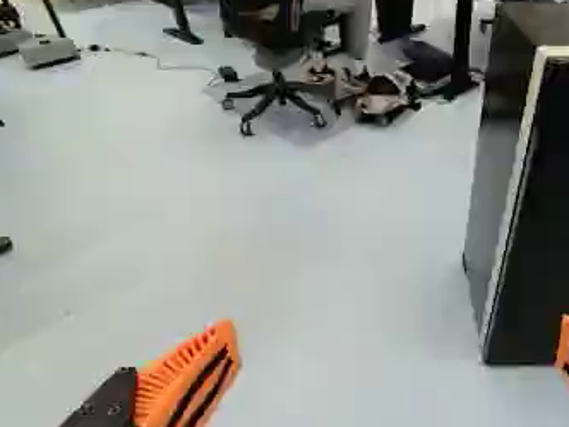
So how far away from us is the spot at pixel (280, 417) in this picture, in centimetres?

About 103.6 centimetres.

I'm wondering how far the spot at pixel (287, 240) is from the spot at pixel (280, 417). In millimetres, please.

About 684 millimetres.

